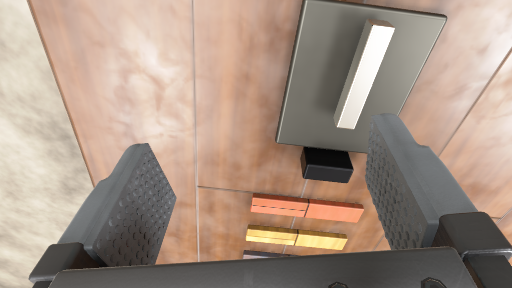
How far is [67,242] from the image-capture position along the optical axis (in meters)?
0.087

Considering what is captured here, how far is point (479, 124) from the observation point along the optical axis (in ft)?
0.976

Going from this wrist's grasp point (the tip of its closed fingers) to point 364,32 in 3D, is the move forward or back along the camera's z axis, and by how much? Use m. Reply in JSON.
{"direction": "forward", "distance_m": 0.092}

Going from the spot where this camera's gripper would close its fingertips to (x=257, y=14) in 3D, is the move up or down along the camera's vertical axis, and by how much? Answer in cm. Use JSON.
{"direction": "up", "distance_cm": 11.8}

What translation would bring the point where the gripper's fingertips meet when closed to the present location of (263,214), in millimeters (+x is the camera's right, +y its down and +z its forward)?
(8, 93, 274)

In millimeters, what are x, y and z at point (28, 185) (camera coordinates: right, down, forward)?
(-1356, 247, 1685)

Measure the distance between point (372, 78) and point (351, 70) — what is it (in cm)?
1.9

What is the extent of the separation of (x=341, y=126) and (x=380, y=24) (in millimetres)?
92

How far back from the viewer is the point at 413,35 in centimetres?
23.7

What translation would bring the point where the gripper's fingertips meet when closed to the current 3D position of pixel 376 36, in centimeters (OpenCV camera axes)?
(8.9, -9.0, 8.3)

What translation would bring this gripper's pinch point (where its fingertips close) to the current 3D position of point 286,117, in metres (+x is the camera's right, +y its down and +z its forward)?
(0.029, -0.036, 0.161)

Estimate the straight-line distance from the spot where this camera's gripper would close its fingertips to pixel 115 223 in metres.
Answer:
0.064

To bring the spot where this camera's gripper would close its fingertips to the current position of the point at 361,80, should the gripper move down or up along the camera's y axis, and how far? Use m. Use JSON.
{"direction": "up", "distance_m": 0.061}

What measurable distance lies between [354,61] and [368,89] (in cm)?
2.7

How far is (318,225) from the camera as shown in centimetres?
41.6

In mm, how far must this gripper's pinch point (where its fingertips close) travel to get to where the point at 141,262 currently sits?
64

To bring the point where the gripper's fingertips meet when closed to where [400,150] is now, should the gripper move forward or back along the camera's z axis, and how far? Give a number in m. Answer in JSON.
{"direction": "back", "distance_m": 0.037}

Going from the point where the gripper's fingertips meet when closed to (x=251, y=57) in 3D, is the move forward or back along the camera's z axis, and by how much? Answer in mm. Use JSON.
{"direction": "forward", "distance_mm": 131}

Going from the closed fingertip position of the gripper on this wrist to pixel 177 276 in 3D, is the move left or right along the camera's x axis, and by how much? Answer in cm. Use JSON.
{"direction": "left", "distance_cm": 2.0}

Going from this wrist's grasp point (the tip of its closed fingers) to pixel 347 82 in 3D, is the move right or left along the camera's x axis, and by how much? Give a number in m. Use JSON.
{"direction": "right", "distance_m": 0.079}
